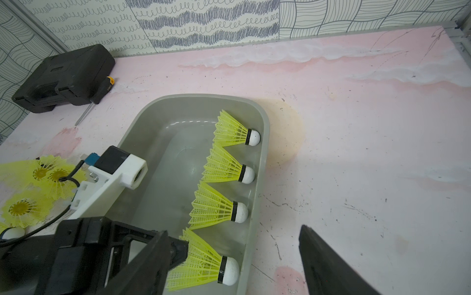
The near-end shuttlecock at (223, 168) sits 15 cm from the gripper's fingertips.
Right now, the neon-yellow shuttlecock at (213, 210) is 13 cm from the gripper tips.
